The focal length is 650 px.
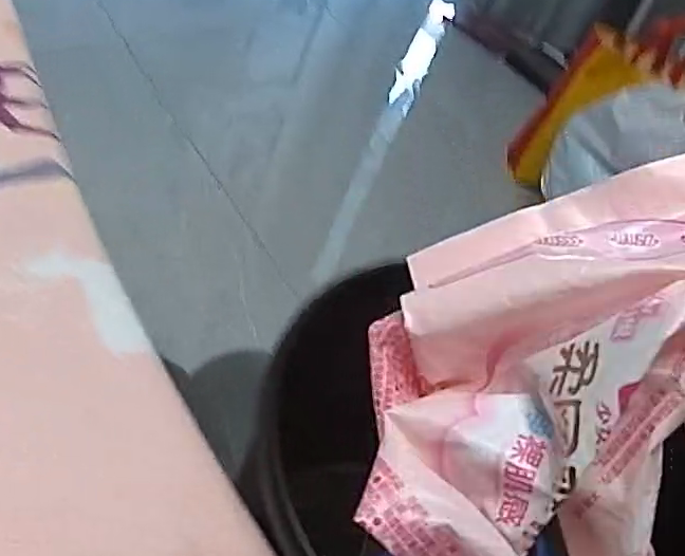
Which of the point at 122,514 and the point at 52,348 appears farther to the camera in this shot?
the point at 52,348

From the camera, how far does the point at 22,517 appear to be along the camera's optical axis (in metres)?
0.20

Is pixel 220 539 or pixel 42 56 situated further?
pixel 42 56

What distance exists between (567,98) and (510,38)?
83.2 cm

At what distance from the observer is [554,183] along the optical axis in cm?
101.2

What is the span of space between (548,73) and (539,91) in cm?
6.3

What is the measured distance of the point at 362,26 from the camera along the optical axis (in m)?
1.65

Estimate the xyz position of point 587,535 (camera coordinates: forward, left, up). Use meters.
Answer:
(0.107, -0.044, -0.047)

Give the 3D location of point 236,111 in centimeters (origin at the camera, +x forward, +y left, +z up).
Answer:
(117.3, 20.2, 30.9)

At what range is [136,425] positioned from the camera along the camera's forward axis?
0.24 metres

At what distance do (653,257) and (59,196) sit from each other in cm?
28.3

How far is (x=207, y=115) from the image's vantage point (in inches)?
44.57

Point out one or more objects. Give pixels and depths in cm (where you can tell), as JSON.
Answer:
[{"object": "black bin", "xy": [318, 366]}, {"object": "crumpled pink wrapper", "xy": [572, 408], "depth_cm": 10.4}]

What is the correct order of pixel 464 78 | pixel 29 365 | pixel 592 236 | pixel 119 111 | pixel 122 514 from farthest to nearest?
pixel 464 78
pixel 119 111
pixel 29 365
pixel 122 514
pixel 592 236

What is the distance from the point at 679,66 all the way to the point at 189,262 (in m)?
1.00

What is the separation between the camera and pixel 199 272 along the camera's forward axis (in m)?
0.87

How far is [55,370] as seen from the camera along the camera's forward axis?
0.24m

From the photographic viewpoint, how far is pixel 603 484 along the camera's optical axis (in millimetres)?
104
